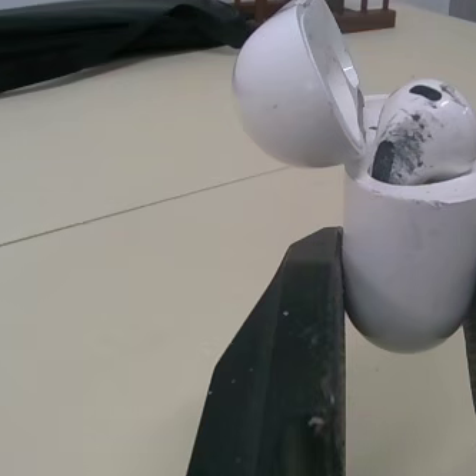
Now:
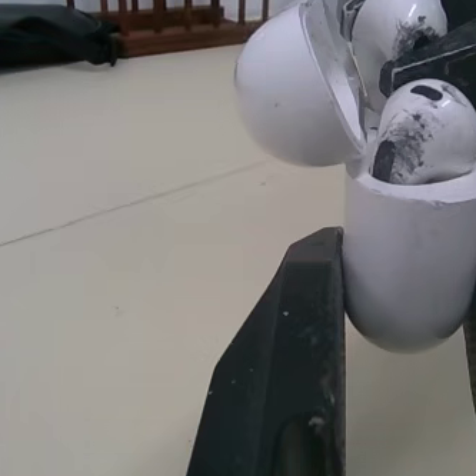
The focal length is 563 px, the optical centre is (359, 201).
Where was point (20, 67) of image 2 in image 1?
[171, 52]
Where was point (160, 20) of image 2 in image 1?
hidden
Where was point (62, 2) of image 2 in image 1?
out of view
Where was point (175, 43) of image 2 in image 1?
hidden
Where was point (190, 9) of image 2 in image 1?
out of view
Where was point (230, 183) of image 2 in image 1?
hidden
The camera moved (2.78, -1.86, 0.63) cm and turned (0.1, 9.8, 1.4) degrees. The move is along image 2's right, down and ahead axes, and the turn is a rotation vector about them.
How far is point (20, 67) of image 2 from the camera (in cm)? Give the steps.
In image 1: (171, 52)
Lens distortion: too large to triangulate
Estimated depth ≈ 49.3 cm
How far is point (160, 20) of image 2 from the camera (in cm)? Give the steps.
In image 1: hidden, so can't triangulate
Estimated depth ≈ 66.0 cm
